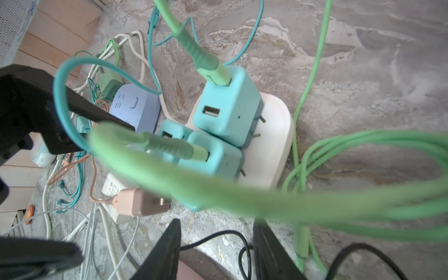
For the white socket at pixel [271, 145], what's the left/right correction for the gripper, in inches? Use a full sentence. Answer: To line the gripper up with the white socket at pixel [271, 145], it needs to move 1.7 inches right.
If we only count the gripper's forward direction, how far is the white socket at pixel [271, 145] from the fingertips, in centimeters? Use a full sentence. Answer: Projected onto the approach axis, the distance from the fingertips to the white socket at pixel [271, 145] comes to 3.7 centimeters.
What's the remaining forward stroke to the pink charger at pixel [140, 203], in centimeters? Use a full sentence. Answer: The forward offset of the pink charger at pixel [140, 203] from the gripper's fingertips along the gripper's pointing direction is 5.4 centimeters.
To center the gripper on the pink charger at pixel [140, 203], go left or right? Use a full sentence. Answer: To center on the pink charger at pixel [140, 203], the arm must translate left.
